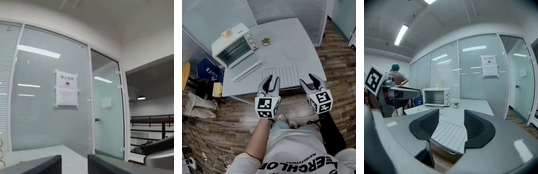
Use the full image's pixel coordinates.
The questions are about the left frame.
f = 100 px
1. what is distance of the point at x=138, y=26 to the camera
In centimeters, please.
226 cm.
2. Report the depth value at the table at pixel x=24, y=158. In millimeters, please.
566 mm.
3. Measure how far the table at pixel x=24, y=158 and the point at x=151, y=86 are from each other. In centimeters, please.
515 cm.
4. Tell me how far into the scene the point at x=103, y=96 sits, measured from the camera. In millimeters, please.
2416 mm.
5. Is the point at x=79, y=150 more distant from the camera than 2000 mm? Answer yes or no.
No.
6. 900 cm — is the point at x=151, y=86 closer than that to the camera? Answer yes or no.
Yes.
